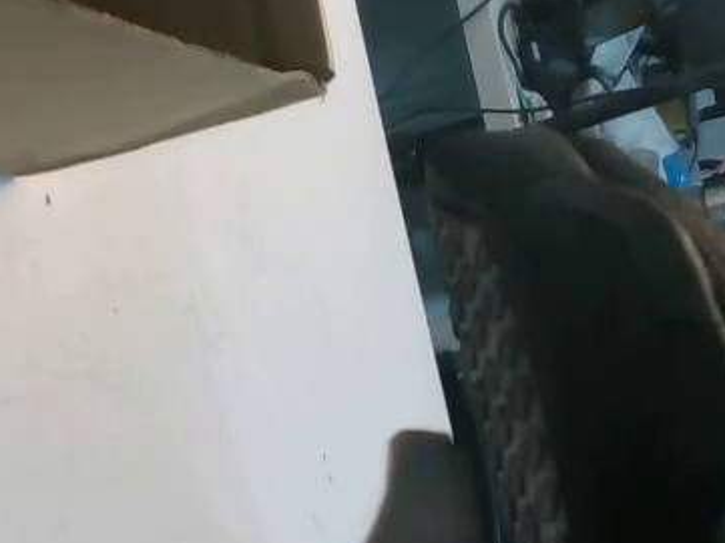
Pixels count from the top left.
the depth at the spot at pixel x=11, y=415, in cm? about 40.1 cm
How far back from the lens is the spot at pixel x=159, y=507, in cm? about 47.0 cm
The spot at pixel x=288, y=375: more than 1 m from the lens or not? no
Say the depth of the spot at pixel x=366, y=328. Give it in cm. about 71.5 cm
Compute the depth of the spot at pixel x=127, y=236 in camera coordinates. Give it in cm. about 49.4 cm
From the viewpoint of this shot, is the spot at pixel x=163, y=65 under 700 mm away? yes
